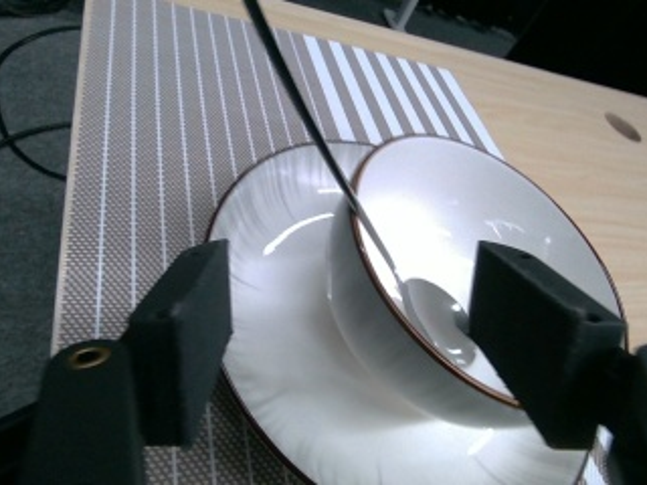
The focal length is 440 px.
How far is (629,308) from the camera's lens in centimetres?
30.4

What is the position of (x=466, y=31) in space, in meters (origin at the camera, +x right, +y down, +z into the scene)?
(0.805, -1.195, 2.488)

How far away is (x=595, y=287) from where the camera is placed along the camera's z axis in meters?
0.178

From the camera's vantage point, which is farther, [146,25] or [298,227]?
[146,25]

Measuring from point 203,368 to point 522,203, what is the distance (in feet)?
0.543

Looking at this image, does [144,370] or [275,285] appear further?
[275,285]

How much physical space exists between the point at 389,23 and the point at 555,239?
2.213 m

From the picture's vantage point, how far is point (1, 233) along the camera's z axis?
0.833m

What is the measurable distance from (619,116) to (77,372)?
630mm

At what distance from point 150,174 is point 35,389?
0.685 meters

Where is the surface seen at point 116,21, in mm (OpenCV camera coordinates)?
(-134, -143, 278)

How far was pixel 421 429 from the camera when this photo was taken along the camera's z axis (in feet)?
0.587

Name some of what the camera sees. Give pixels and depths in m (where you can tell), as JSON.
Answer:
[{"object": "placemat", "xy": [148, 122], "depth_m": 0.237}, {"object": "plate", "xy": [280, 332], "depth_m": 0.182}, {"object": "spoon handle", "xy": [318, 136]}, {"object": "bowl", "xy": [492, 223], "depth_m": 0.197}]

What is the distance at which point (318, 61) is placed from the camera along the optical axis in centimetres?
34.1

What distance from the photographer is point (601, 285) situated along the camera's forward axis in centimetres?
17.7

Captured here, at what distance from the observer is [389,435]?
17.3 centimetres

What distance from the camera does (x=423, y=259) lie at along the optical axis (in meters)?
0.186

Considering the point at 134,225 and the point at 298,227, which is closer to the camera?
the point at 134,225
